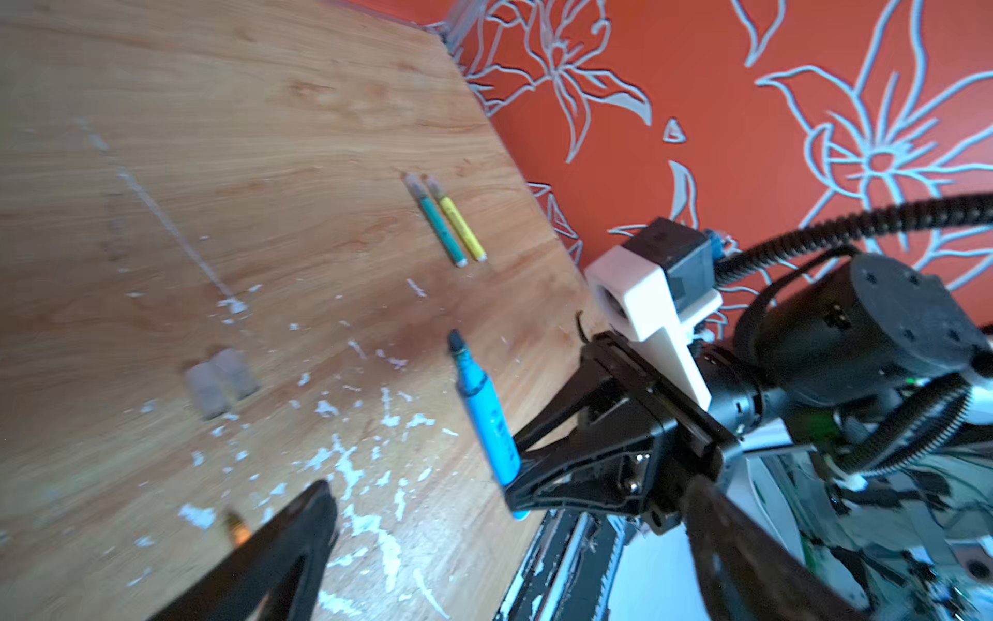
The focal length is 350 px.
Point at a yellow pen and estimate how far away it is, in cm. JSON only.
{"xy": [439, 195], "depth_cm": 49.9}
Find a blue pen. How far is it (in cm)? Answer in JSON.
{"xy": [477, 391], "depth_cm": 14.1}
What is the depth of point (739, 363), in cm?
21.2
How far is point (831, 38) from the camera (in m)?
0.485
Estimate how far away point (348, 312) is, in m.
0.347
